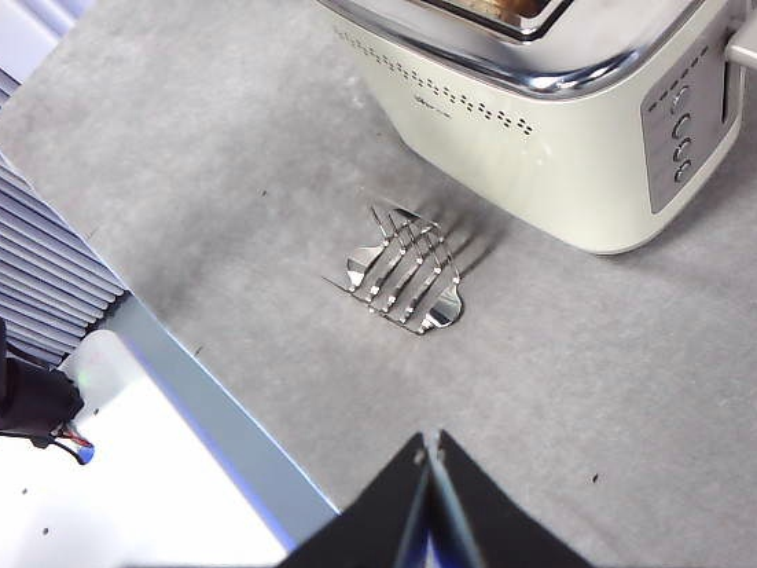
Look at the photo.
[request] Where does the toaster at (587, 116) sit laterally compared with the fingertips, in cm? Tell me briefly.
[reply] The left/right gap between the gripper fingers and the toaster at (587, 116) measures 7.2 cm right.
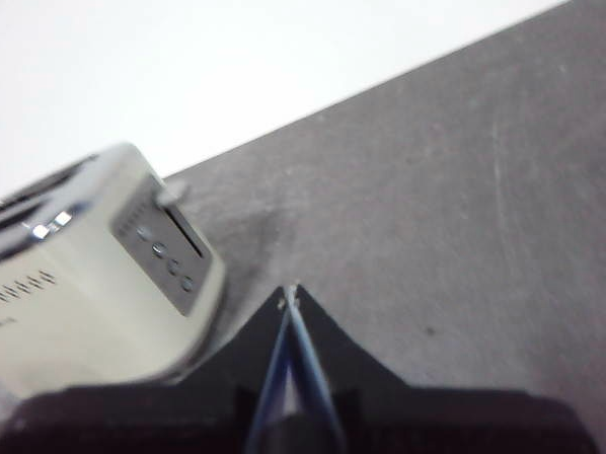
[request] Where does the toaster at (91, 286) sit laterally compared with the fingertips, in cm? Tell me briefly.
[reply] The left/right gap between the gripper fingers and the toaster at (91, 286) measures 15.2 cm left.
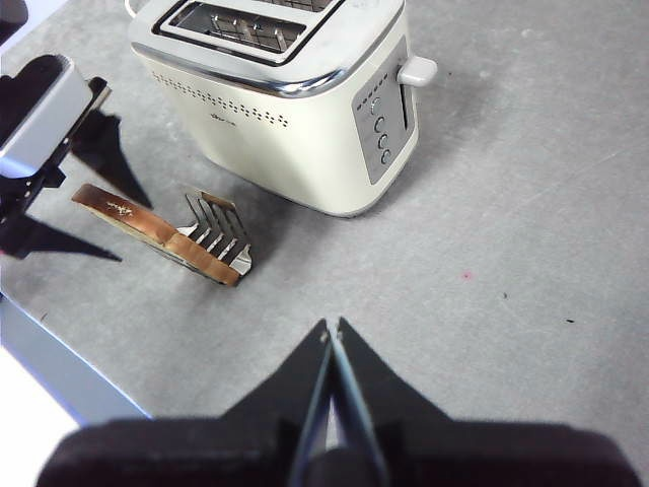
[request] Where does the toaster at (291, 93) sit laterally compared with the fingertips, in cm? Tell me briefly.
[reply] The left/right gap between the gripper fingers and the toaster at (291, 93) measures 3.0 cm left.
